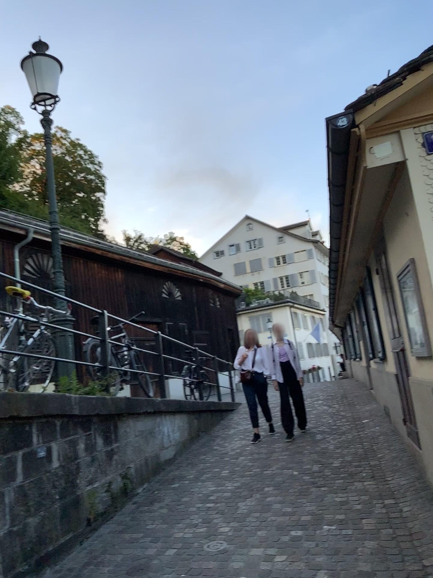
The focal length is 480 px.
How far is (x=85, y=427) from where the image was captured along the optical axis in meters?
4.49

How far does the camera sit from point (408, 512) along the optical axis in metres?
3.84

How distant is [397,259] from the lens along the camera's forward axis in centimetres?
401

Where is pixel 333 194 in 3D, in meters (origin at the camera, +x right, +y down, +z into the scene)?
(1.05, -0.79, 4.28)

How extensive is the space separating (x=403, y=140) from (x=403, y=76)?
42 centimetres

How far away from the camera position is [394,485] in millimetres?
4461

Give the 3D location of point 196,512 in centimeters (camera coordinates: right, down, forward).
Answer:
(-18, 211, 443)

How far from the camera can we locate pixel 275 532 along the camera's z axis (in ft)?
12.4

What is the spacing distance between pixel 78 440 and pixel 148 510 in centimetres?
102

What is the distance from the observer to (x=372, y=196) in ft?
12.8

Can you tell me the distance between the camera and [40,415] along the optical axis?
3.78m

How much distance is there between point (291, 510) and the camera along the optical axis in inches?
165

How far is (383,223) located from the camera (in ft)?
14.1

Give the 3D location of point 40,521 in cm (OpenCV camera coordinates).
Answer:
(-133, 181, 365)
